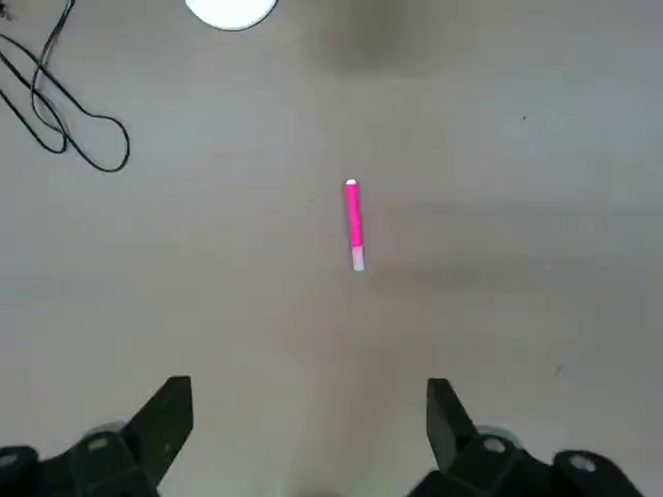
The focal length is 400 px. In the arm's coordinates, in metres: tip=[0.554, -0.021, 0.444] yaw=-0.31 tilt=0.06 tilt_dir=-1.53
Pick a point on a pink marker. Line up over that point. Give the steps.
Pink marker: at (350, 185)
Spot straight below the gripper: (326, 234)
Error right in the image ≈ 0.034 m
Error up in the image ≈ 0.071 m
Image right, in the arm's axes = (cos(yaw), sin(yaw)) = (cos(-0.31), sin(-0.31)) = (0.952, -0.305)
Image up, in the arm's axes = (-sin(yaw), cos(yaw)) = (0.305, 0.952)
Move = error right × image right + error up × image up = 0.034 × (0.952, -0.305) + 0.071 × (0.305, 0.952) = (0.054, 0.057) m
Target = tip + move = (0.554, -0.021) + (0.054, 0.057) = (0.608, 0.036) m
Length of the move = √(0.054² + 0.057²) = 0.079 m
Lined up before the move (within 0.02 m)? 0.079 ≥ 0.02, so no
